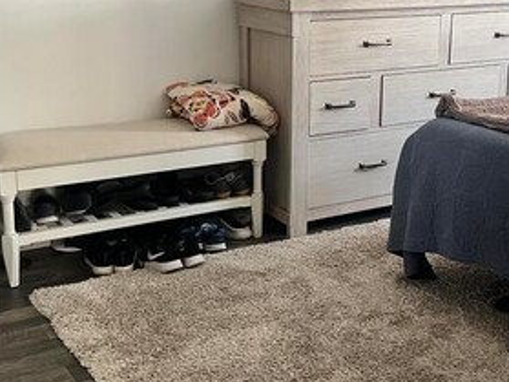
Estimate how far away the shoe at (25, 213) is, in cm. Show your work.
Opposite edges: (19, 195), (24, 231)
Actual size across the line of sight: about 13.6 cm
Apparent size = sqrt((24 - 19)^2 + (231 - 195)^2) = 36 px
Focal length: about 890 px
Distance from the camera = focal length * actual size / apparent size = 890 * 13.6 / 36 = 336.2 cm
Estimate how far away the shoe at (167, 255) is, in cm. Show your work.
Opposite edges: (145, 263), (184, 262)
Actual size across the line of sight: about 14.4 cm
Apparent size = sqrt((184 - 145)^2 + (263 - 262)^2) = 39 px
Distance from the camera = focal length * actual size / apparent size = 890 * 14.4 / 39 = 328.6 cm
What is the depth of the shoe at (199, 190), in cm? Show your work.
Opposite edges: (180, 188), (217, 188)
Actual size across the line of sight: about 14.8 cm
Apparent size = 217 - 180 = 37 px
Distance from the camera = focal length * actual size / apparent size = 890 * 14.8 / 37 = 356.0 cm
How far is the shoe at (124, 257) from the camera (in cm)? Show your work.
Opposite edges: (126, 237), (126, 271)
Actual size across the line of sight: about 12.6 cm
Apparent size = 271 - 237 = 34 px
Distance from the camera = focal length * actual size / apparent size = 890 * 12.6 / 34 = 329.8 cm
